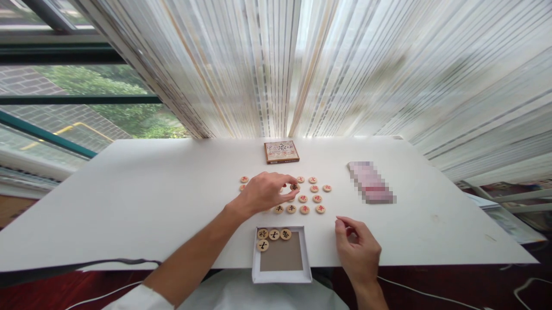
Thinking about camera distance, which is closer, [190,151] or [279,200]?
[279,200]

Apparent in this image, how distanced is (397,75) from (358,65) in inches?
4.89

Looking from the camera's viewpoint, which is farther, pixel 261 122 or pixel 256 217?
pixel 261 122

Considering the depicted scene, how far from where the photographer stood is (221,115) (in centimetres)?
46.1

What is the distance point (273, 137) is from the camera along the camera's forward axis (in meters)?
0.595

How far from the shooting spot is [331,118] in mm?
485

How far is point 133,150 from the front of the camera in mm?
534

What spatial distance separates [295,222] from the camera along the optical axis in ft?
1.115

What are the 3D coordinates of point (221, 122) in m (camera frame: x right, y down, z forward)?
(-0.209, -0.156, 0.511)

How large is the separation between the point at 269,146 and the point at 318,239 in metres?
0.380

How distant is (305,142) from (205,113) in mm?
422

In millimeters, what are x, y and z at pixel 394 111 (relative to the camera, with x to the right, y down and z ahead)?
(400, -189, 457)

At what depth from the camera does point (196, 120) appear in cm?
46.9

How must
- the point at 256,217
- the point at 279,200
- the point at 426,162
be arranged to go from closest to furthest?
the point at 279,200 < the point at 256,217 < the point at 426,162

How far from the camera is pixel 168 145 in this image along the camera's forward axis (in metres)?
0.541

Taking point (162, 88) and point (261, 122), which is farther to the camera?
point (261, 122)

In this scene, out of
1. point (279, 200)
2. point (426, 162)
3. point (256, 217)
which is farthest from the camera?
point (426, 162)

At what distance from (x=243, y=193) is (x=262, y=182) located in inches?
1.86

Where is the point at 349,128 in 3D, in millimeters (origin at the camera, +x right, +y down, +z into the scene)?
(301, -138, 559)

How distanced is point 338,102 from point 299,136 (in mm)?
219

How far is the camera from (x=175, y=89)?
0.352 metres

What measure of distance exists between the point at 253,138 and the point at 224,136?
0.404ft

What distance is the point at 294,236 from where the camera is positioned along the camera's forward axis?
1.032 feet
